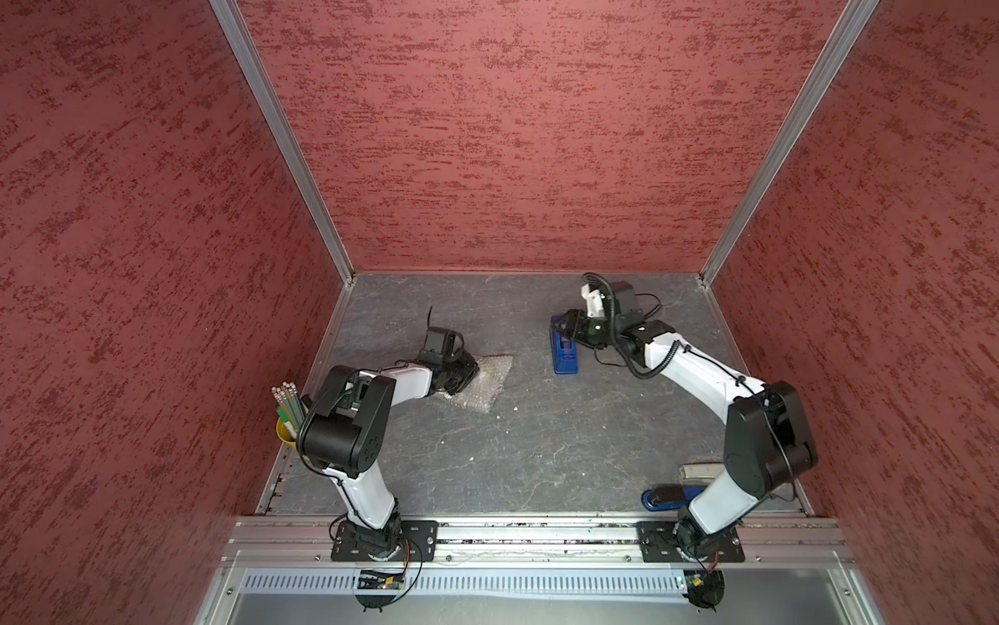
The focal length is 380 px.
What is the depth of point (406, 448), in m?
0.878
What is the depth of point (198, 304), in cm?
67.6
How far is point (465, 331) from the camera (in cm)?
109.4
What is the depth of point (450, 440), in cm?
88.6
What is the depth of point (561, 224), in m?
1.110
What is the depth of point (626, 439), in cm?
89.4
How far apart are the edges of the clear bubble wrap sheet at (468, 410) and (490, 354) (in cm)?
15.4
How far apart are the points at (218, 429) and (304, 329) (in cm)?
35.1
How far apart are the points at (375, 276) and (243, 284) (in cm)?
46.4
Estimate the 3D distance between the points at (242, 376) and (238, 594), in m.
0.404
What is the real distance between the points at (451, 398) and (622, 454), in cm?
42.6
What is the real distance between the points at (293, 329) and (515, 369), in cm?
58.3
